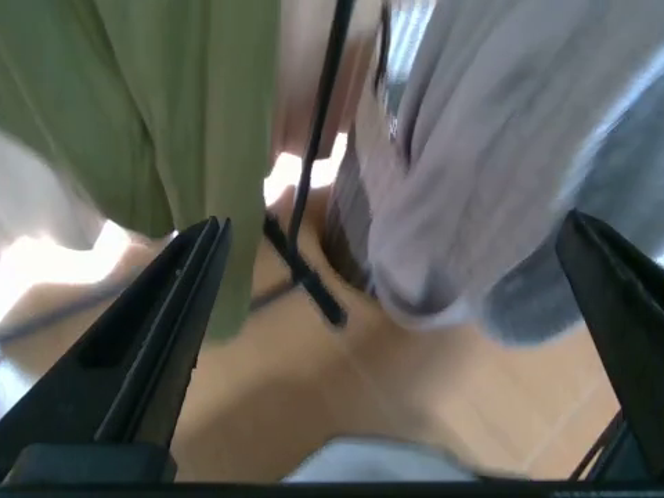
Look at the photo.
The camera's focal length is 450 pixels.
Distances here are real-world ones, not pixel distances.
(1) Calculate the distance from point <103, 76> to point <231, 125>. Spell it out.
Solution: one hundred twenty-one millimetres
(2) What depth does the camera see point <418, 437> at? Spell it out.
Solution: eight hundred nineteen millimetres
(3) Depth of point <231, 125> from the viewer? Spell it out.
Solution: three hundred three millimetres
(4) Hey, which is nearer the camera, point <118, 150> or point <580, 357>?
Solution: point <118, 150>
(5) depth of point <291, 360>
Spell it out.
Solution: eight hundred forty-six millimetres
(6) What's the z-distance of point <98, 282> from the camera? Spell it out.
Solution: eight hundred forty millimetres
